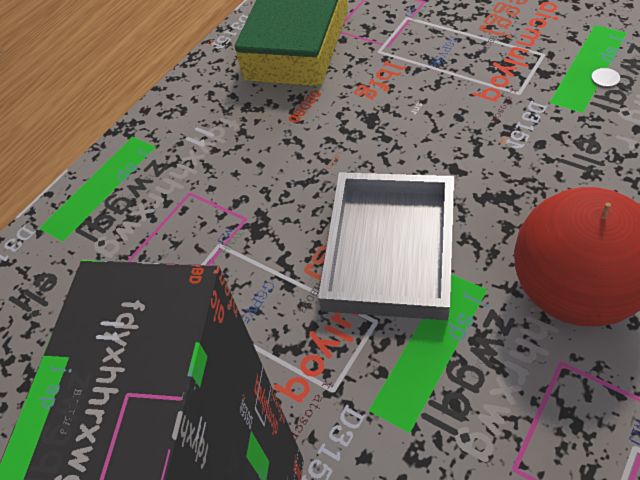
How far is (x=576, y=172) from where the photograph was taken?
1.401ft

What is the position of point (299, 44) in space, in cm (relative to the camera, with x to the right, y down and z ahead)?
(-1.6, -14.9, 48.4)

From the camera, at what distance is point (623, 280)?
1.022 ft

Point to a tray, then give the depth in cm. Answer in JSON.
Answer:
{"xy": [389, 246], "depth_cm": 40.5}

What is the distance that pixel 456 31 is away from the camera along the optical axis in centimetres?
52.7

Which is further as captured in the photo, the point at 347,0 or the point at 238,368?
the point at 347,0

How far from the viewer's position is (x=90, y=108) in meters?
1.585

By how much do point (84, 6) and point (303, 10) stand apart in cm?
158.9

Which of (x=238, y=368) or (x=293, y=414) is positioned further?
(x=293, y=414)

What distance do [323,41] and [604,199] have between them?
0.258 meters

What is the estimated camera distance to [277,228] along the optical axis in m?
0.428

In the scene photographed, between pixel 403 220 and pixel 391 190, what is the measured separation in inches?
0.99

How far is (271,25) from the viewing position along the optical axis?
0.502 m

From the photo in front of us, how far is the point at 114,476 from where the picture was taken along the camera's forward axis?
0.493 feet

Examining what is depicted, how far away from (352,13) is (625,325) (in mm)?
349

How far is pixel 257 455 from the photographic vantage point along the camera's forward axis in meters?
0.236

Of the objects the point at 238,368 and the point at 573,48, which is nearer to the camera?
the point at 238,368

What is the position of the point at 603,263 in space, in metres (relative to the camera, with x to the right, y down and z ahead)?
(0.139, 0.012, 0.311)
